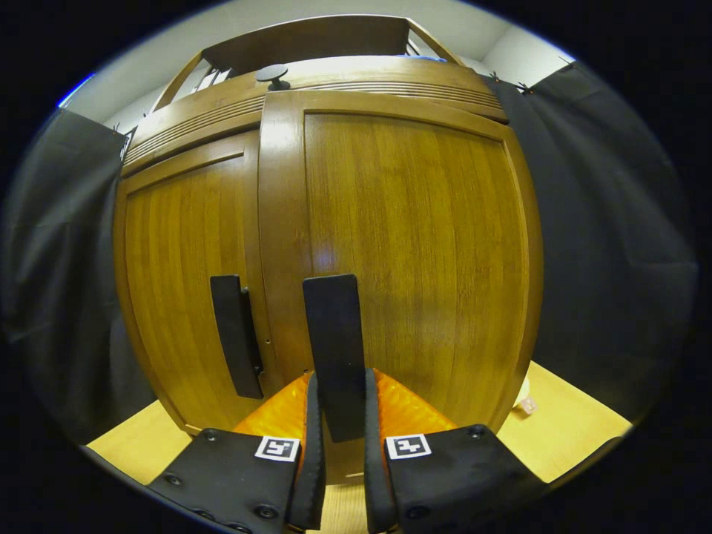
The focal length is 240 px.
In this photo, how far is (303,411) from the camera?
8.9 centimetres

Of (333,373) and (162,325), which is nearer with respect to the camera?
(333,373)

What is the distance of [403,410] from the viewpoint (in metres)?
0.09

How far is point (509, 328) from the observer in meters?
0.20

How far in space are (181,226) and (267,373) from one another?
0.590 ft

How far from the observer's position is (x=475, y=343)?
7.60 inches

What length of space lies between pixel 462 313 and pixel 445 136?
0.580 ft

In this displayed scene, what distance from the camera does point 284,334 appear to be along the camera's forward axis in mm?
152

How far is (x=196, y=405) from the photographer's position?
0.21 metres

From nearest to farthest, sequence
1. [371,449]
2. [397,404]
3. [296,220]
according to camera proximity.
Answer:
[371,449] → [397,404] → [296,220]

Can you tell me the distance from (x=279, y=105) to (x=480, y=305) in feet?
0.84

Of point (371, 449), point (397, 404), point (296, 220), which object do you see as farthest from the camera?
point (296, 220)

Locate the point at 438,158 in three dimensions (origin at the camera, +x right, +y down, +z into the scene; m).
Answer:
(0.071, -0.103, 0.173)

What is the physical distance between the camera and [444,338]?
187mm

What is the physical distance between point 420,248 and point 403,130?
0.11 metres

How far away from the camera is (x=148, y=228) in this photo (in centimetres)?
18.4

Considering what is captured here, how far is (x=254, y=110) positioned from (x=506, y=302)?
330 millimetres

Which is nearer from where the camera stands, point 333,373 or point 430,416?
point 430,416

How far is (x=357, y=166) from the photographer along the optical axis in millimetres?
163

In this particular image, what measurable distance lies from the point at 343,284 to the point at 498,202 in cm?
16.9

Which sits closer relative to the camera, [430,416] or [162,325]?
[430,416]

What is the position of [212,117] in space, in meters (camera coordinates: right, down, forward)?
(-0.152, -0.188, 0.175)

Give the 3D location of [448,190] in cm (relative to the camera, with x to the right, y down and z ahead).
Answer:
(7.6, -7.1, 17.7)
